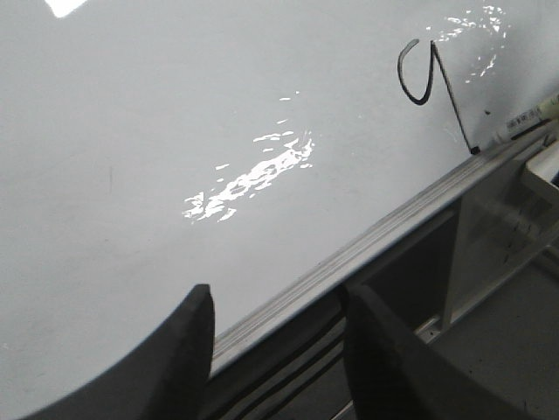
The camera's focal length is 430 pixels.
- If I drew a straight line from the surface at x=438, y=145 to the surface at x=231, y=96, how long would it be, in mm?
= 164
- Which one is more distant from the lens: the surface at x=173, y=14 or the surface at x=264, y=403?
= surface at x=264, y=403
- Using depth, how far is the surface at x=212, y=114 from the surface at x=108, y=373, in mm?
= 227
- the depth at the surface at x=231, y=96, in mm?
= 288
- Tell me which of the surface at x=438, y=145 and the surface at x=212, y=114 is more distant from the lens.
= surface at x=438, y=145
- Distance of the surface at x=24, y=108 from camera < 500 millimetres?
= Yes
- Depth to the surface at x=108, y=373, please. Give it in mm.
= 73
